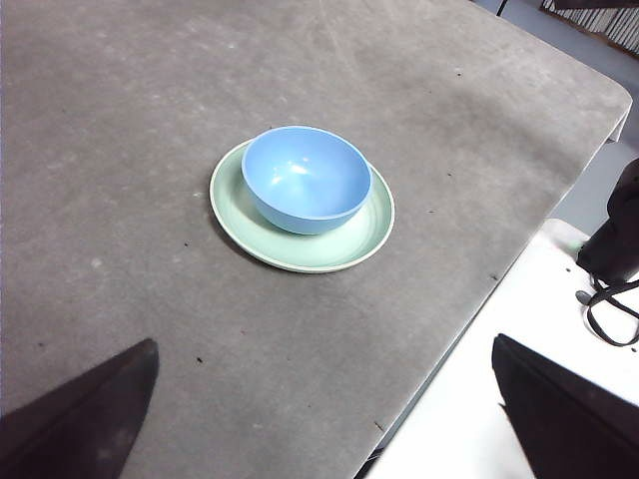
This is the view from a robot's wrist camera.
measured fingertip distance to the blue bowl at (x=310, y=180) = 41.6cm
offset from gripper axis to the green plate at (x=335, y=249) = 0.8cm to the right, 10.4cm down
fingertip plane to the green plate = 33.4cm
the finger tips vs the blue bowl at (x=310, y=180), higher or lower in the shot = lower
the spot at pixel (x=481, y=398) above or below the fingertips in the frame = below
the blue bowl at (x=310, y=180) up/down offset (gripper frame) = 4.8cm down
